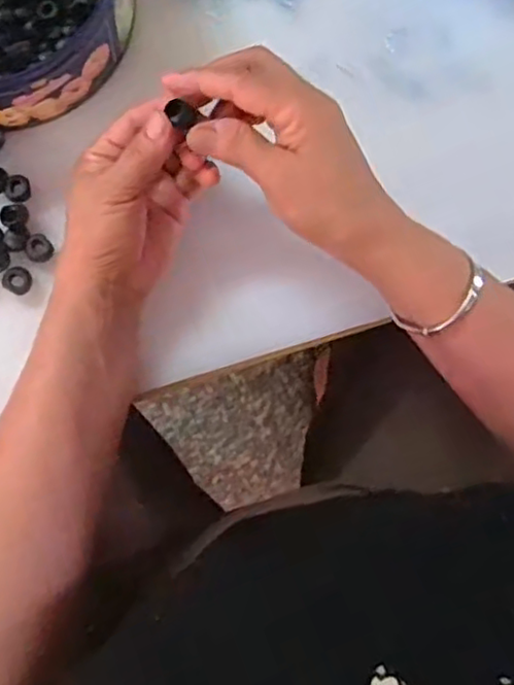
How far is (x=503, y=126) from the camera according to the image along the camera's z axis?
465mm

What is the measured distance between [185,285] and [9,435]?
0.135 m

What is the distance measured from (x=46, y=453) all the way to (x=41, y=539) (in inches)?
1.64

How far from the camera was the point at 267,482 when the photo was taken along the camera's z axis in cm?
92.6

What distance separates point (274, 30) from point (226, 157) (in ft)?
0.549

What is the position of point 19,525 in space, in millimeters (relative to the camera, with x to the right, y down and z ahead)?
(-121, 90, 337)

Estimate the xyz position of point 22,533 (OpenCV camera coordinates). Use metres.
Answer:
(-0.120, 0.094, 0.337)

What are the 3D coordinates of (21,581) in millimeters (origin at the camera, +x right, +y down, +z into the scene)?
(-117, 114, 330)

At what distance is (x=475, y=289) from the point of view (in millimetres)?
363

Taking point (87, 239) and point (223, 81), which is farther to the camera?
point (87, 239)

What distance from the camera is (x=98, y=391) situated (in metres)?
0.373

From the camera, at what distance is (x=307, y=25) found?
45.1 cm

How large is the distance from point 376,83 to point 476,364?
222 millimetres

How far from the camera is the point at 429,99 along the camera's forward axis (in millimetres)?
469

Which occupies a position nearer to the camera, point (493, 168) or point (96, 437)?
point (96, 437)

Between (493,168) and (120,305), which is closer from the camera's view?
(120,305)

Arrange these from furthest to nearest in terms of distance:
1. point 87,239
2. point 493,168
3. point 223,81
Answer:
1. point 493,168
2. point 87,239
3. point 223,81

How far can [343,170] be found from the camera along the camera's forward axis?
1.113ft

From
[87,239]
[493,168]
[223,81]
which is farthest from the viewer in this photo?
[493,168]

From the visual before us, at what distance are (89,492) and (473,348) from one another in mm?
222

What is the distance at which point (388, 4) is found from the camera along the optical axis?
1.505 ft

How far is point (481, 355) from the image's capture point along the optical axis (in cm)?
37.2

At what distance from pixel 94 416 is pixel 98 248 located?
0.095 metres
